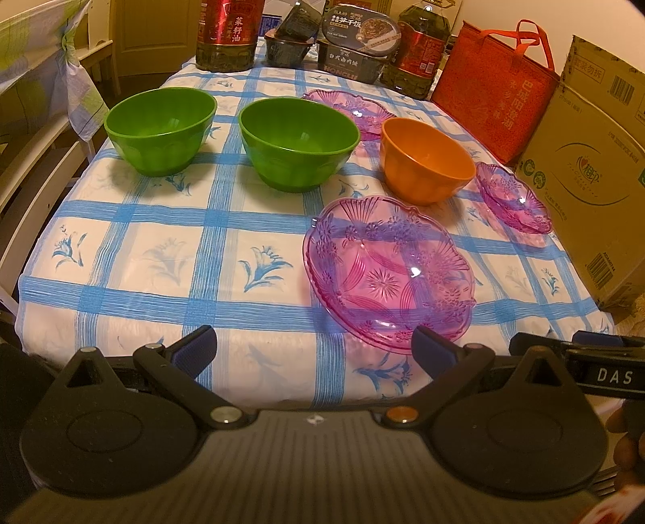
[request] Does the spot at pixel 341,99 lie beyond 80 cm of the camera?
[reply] No.
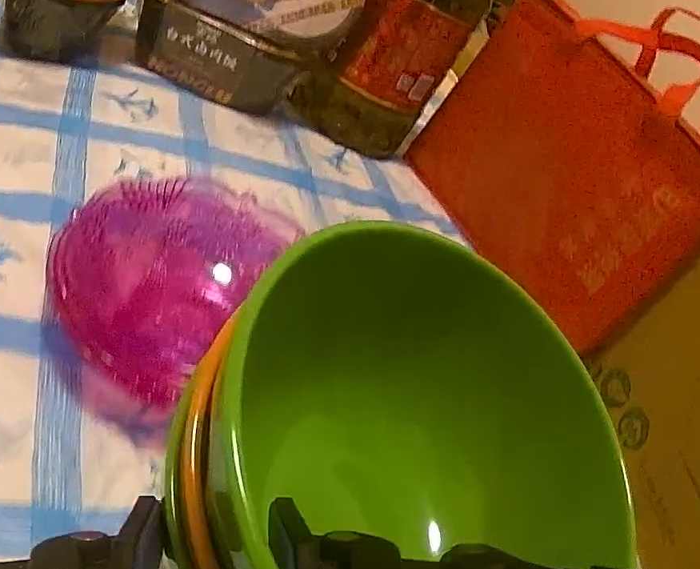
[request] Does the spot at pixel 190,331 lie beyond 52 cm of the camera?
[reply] No.
